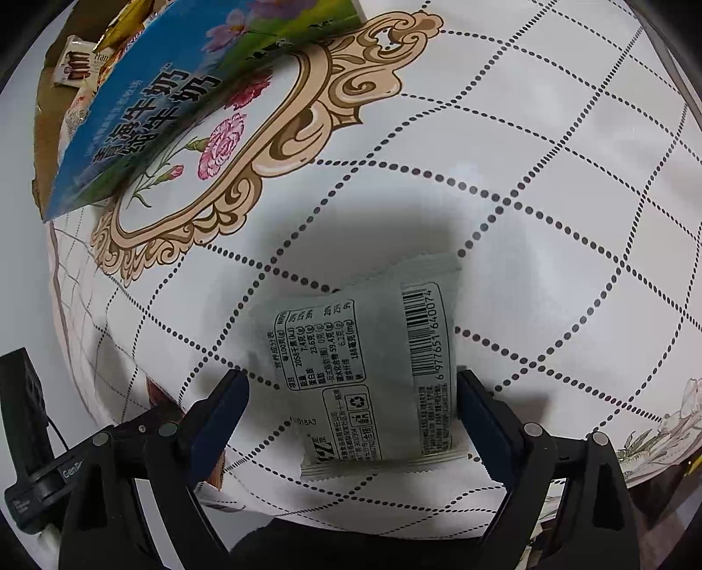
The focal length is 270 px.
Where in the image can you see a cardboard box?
[44,131]

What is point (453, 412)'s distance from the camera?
0.272 ft

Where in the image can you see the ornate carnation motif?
[219,144]

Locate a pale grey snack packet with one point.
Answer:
[364,373]

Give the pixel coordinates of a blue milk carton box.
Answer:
(153,110)
